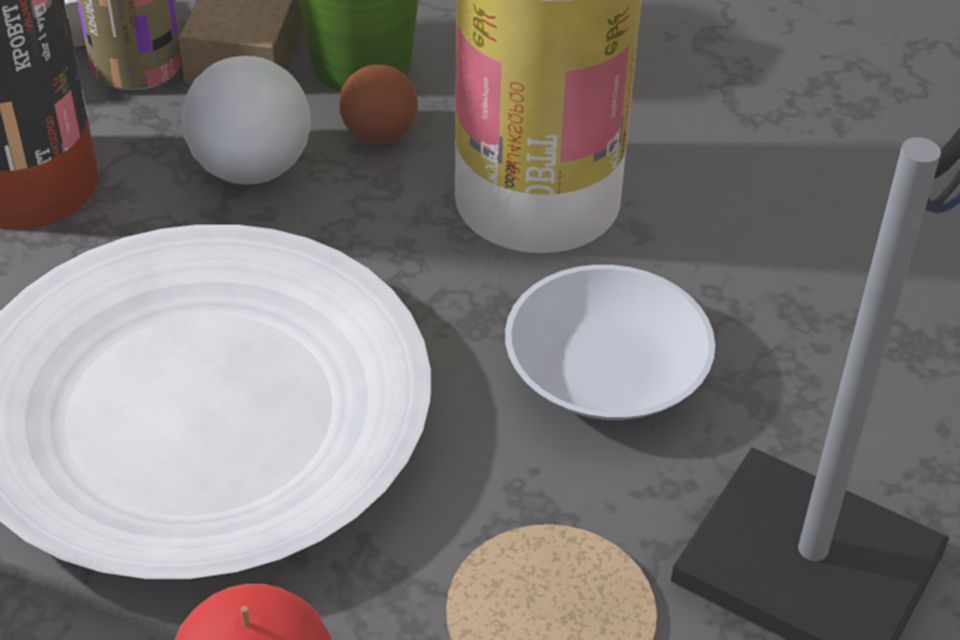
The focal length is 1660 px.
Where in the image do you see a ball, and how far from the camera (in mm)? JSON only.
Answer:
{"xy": [378, 104], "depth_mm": 876}

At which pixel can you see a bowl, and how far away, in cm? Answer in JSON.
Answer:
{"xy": [609, 341], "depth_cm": 80.1}

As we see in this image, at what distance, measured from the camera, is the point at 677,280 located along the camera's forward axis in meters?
0.84

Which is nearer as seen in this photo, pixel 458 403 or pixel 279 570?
pixel 279 570

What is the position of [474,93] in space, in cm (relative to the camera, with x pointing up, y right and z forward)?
(10.9, -0.3, 79.7)

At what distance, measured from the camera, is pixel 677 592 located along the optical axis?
70.5 centimetres

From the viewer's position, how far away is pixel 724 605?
2.284 feet

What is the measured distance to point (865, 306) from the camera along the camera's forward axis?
0.59 meters

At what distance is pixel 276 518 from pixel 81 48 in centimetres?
37.6

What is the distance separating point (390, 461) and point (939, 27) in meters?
0.47

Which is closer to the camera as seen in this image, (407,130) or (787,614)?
(787,614)

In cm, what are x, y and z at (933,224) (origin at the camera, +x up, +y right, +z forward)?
(5.0, 23.8, 86.9)

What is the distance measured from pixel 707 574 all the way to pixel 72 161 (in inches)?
15.29

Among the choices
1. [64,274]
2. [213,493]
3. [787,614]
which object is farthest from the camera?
[64,274]

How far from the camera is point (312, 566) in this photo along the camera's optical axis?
71.1cm

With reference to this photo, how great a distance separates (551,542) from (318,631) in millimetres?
127

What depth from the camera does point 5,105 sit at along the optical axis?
798 millimetres

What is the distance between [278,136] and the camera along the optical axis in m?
0.84

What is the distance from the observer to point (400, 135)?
0.89 metres
